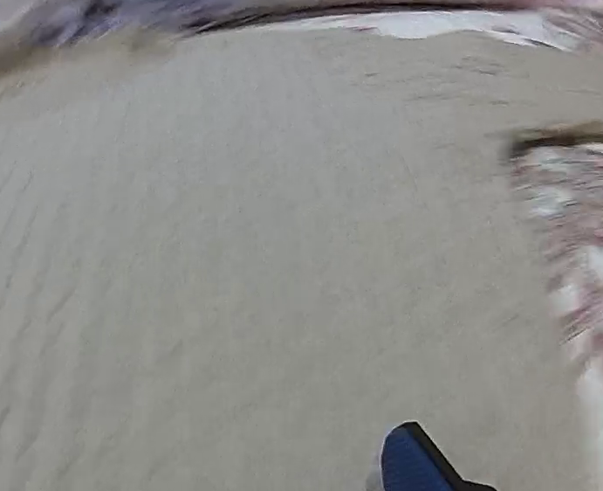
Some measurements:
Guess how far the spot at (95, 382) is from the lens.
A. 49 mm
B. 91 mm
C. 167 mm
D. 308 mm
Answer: C
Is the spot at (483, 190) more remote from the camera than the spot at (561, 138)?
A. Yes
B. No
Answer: B
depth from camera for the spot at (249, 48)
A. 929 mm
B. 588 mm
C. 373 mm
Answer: C
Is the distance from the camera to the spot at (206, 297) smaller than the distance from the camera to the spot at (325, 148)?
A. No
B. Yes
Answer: B
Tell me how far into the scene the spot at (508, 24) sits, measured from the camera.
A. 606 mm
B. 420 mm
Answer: B
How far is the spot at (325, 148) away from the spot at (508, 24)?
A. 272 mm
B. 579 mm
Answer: A
